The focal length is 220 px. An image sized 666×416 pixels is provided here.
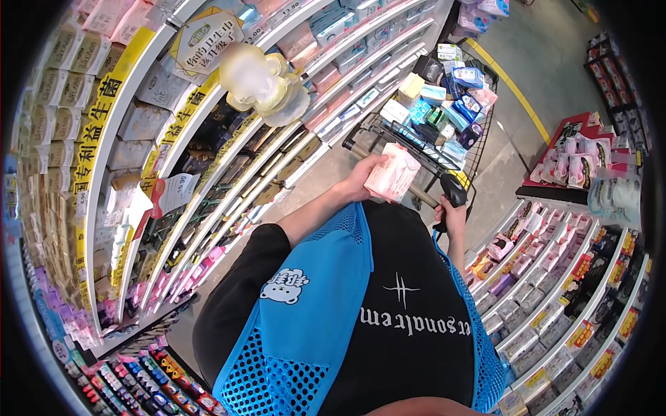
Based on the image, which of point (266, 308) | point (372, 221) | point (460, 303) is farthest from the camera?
point (372, 221)

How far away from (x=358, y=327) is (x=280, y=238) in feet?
0.767

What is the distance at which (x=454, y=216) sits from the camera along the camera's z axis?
1.645 feet

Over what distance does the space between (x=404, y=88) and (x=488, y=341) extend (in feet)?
2.458

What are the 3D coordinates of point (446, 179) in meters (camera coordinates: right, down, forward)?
(0.323, -0.073, 0.535)

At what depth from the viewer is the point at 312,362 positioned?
0.459 ft

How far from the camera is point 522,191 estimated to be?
1223 mm

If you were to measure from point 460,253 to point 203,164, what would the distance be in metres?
0.785

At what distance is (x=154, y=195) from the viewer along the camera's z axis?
45.3 cm

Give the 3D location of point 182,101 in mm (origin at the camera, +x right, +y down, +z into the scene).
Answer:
(-329, -231, 349)

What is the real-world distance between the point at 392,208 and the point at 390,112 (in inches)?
15.17

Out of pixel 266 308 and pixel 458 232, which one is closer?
pixel 266 308

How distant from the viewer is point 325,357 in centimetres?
14.5

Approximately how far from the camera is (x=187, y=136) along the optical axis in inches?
16.70

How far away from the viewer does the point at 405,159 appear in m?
0.393

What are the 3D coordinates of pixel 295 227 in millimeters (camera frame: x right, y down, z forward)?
(-72, 43, 423)

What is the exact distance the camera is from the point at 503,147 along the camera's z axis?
127.9 cm

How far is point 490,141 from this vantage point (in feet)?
4.520

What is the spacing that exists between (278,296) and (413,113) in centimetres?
80.3

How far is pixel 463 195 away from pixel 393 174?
0.896 feet

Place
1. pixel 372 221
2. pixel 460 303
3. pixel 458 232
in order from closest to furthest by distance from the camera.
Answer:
pixel 460 303 → pixel 372 221 → pixel 458 232

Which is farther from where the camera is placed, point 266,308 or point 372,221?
point 372,221

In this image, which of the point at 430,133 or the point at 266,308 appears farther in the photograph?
the point at 430,133
